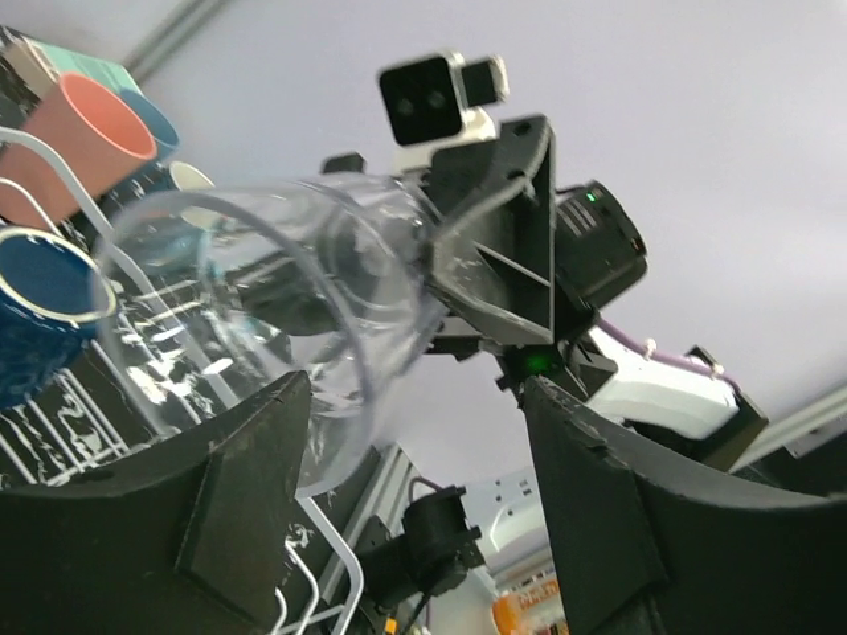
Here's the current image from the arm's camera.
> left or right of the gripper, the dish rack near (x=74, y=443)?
Left
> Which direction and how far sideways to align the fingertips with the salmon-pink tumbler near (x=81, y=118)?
10.9in left
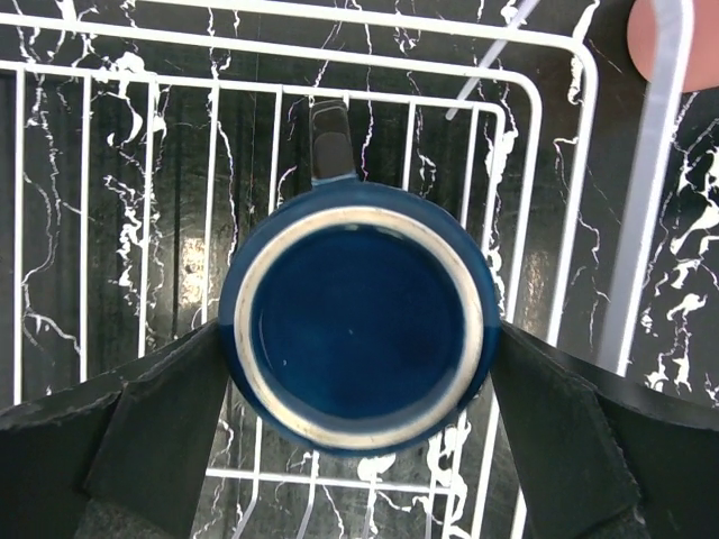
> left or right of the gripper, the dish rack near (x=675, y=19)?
Right
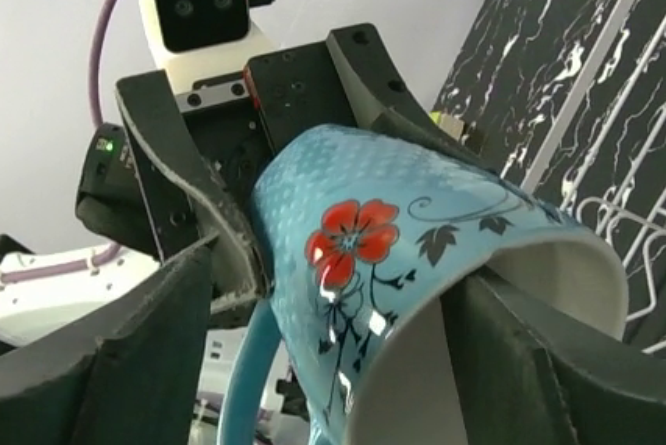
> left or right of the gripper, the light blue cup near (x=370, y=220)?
Right
